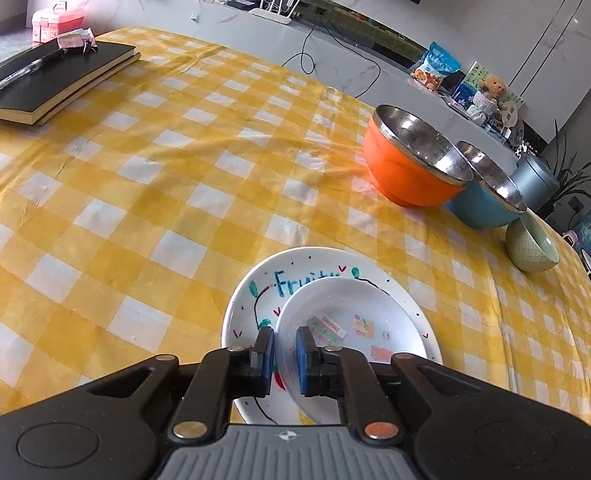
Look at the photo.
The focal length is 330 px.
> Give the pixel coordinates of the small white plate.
x=346, y=311
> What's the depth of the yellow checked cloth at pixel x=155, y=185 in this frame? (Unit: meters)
0.22 metres.
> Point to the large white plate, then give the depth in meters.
x=251, y=298, 0.17 metres
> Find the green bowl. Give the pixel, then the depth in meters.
x=525, y=246, 0.33 metres
